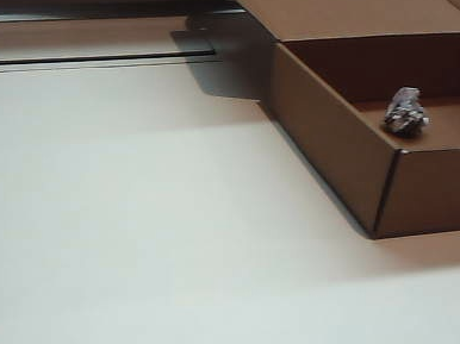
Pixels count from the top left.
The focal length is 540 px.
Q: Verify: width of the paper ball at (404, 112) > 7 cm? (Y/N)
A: N
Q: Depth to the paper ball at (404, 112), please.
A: around 44.0 cm
